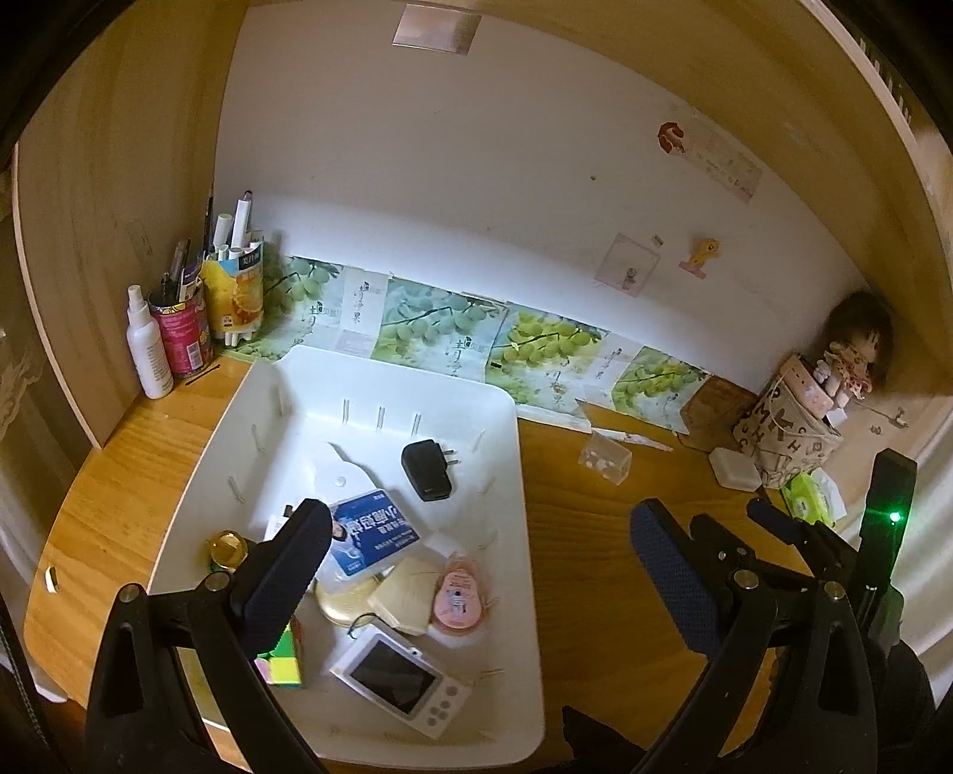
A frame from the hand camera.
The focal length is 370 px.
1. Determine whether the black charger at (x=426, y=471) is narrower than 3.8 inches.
Yep
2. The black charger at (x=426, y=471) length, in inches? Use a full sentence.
The estimated length of the black charger at (x=426, y=471) is 2.5 inches.
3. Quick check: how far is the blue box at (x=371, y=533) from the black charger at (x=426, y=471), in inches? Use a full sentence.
The segment joining the blue box at (x=371, y=533) and the black charger at (x=426, y=471) has a length of 3.8 inches.
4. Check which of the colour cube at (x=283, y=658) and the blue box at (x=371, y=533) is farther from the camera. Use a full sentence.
Comparing the blue box at (x=371, y=533) and the colour cube at (x=283, y=658), the more distant object is the blue box.
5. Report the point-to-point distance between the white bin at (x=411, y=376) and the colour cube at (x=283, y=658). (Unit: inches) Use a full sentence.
The vector from the white bin at (x=411, y=376) to the colour cube at (x=283, y=658) has a length of 10.2 inches.
